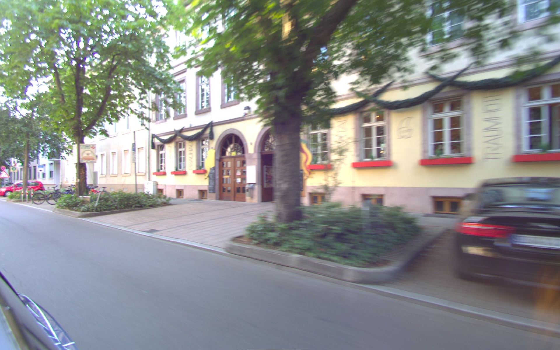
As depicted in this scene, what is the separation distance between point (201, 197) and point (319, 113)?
512 inches

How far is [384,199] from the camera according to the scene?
10908mm

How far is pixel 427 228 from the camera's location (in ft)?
23.5

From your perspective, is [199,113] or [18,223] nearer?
[18,223]

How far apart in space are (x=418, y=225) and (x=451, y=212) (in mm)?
3465

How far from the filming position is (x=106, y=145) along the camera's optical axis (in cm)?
2667

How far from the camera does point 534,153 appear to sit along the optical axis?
303 inches

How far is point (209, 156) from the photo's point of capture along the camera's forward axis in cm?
1685

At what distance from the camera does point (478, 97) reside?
867 centimetres

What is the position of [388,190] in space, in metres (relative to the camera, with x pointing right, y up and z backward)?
(4.01, -0.58, -10.33)

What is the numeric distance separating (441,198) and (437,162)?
3.93 feet

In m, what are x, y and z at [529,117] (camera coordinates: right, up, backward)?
(7.07, 1.53, -8.12)

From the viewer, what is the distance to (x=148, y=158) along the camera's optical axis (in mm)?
21539

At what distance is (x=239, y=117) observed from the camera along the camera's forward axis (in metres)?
15.4

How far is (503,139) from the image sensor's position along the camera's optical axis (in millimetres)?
8295

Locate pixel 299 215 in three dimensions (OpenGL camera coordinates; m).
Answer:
(0.45, -0.77, -5.60)

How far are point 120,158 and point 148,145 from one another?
16.0 feet

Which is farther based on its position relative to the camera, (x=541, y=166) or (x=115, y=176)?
(x=115, y=176)

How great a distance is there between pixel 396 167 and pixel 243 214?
18.7 feet

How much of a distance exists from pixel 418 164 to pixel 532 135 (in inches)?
117

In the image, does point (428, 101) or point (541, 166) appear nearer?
point (541, 166)

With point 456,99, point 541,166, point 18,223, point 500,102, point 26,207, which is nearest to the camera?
point 541,166

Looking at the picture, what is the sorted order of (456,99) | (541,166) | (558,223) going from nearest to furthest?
1. (558,223)
2. (541,166)
3. (456,99)
